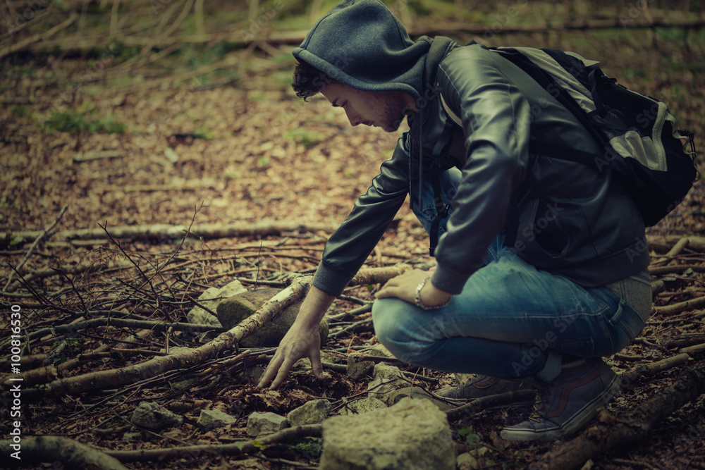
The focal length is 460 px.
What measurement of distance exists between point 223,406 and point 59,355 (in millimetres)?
963

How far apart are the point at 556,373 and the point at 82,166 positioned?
5920mm

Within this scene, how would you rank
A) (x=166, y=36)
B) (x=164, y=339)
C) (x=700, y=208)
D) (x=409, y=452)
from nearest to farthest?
1. (x=409, y=452)
2. (x=164, y=339)
3. (x=700, y=208)
4. (x=166, y=36)

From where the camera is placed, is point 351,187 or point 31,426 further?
point 351,187

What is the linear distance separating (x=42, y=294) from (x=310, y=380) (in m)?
1.93

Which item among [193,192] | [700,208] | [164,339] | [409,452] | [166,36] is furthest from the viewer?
[166,36]

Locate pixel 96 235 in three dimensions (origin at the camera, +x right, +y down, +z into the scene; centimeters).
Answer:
(-231, 1, 417)

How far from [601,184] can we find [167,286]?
8.50 ft

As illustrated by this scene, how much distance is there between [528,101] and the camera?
1.80m

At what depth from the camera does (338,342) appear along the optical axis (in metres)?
2.92

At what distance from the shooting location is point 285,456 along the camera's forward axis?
2039 millimetres

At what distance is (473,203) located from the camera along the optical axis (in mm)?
1589

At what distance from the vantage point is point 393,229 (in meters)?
4.53

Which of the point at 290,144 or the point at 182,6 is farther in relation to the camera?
the point at 182,6

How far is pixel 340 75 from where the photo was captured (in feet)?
6.25

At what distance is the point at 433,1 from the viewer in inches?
399

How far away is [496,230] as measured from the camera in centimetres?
163

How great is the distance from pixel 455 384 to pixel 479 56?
173cm

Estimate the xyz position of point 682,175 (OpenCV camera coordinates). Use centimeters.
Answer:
(128, -23, 180)

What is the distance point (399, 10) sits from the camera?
375 inches

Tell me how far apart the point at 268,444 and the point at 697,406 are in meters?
2.01

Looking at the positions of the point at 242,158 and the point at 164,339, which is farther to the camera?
the point at 242,158

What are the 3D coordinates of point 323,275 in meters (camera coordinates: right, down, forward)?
(-0.14, 0.20, 2.30)
